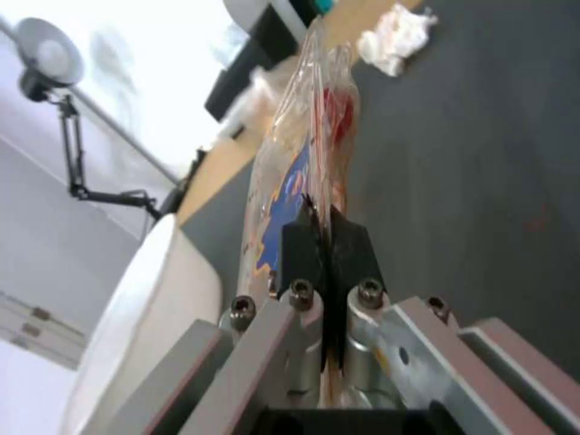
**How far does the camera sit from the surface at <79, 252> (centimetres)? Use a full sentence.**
In this image, the depth of the surface at <79, 252> is roughly 110.0 centimetres.

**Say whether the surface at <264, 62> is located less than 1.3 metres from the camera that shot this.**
yep

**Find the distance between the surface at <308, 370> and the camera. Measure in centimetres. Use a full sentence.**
The estimated depth of the surface at <308, 370> from the camera is 9.4 centimetres.

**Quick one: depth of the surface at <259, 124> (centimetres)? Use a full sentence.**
Along the camera's viewing axis, the surface at <259, 124> is 31.3 centimetres out.

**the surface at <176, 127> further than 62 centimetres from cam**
yep

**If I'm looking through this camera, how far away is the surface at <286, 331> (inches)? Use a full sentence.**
The camera sees the surface at <286, 331> at a depth of 3.1 inches.

